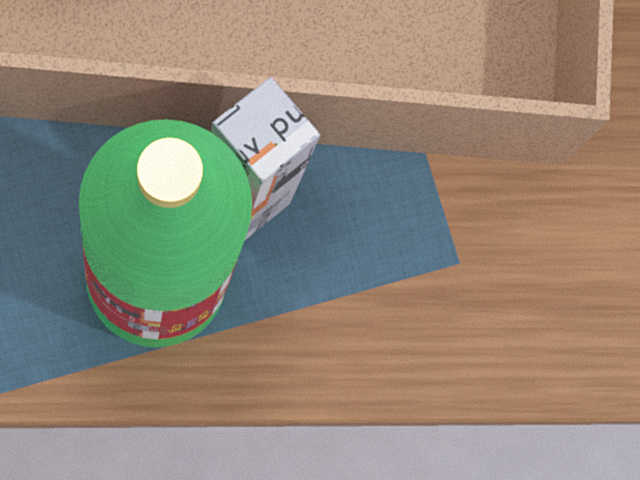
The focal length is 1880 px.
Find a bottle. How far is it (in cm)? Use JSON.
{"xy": [162, 230], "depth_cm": 91.5}
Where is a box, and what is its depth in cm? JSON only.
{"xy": [268, 147], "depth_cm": 101.7}
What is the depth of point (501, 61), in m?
1.24
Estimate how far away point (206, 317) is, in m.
1.13
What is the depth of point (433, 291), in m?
1.21
